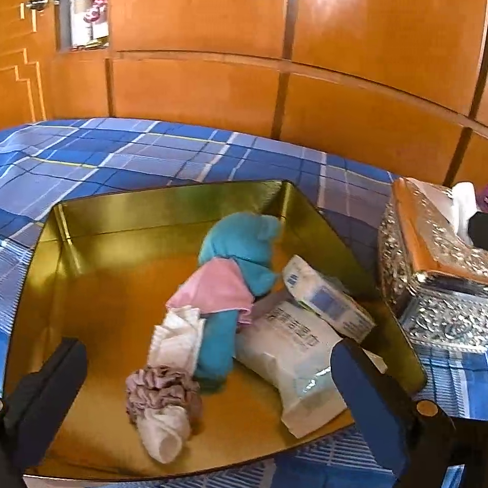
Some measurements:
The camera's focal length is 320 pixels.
Depth comparison between the teal plush toy seen at (237, 246) and the silver tissue box seen at (443, 282): which is farther?
Answer:
teal plush toy
Checking: how far is the white sock seen at (175, 341) from my camera right now? (Unit: millimeters) Digits only.
Answer:
205
What distance is there between the gold tray seen at (160, 220) and the mauve scrunchie seen at (163, 392)? (Unit: millimeters) Digits only.
Answer:
227
At what distance from the camera does the gold tray seen at (160, 220) appear? (Unit: millimeters) Digits only.
Answer:
363
I'm about to grab the blue tissue pack seen at (327, 300). How wide is it? (Unit: millimeters) Digits only.
Answer:
27
